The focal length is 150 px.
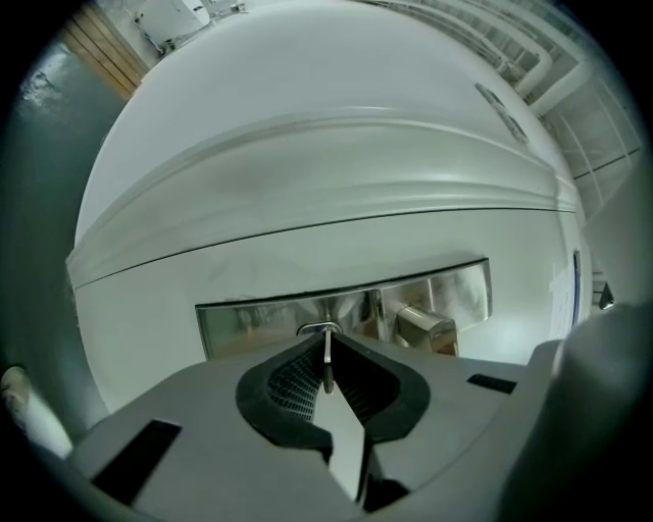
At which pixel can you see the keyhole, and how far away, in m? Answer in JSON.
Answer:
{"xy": [318, 329], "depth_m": 0.115}

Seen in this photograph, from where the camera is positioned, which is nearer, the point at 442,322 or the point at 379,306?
the point at 442,322

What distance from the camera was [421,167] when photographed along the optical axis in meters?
0.123

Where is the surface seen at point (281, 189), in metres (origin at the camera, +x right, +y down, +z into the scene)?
(-0.038, -0.060, 0.123)

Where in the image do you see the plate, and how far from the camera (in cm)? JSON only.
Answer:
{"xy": [255, 316], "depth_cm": 11.8}

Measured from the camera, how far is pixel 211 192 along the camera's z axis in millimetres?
120

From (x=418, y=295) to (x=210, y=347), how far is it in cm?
19.9

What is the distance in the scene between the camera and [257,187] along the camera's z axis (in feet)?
0.399

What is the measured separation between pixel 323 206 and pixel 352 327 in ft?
0.337

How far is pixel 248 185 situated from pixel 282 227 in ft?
0.167

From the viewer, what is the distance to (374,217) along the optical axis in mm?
128

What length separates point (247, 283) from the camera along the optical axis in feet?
0.400

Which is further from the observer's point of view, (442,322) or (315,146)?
(315,146)

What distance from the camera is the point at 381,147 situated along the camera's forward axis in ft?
0.389

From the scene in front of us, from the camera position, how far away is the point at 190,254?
12.5 cm

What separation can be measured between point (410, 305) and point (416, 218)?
0.257ft

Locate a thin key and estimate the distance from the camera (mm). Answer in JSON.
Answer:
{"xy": [328, 366], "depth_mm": 98}

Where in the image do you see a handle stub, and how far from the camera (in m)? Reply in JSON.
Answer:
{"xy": [422, 324], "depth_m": 0.080}

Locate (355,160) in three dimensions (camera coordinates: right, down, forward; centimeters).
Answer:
(2.6, -8.7, 12.1)

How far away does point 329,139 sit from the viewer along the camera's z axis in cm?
11.7
